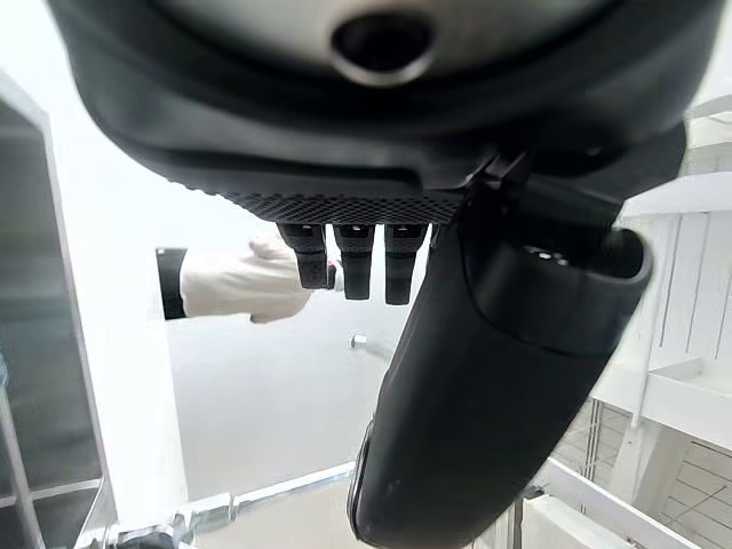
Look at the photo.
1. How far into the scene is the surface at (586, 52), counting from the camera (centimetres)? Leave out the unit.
4.0
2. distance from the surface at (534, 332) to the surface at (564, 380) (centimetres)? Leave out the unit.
1.3
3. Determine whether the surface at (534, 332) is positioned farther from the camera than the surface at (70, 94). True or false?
False
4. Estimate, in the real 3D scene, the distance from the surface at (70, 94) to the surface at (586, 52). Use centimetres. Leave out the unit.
50.6
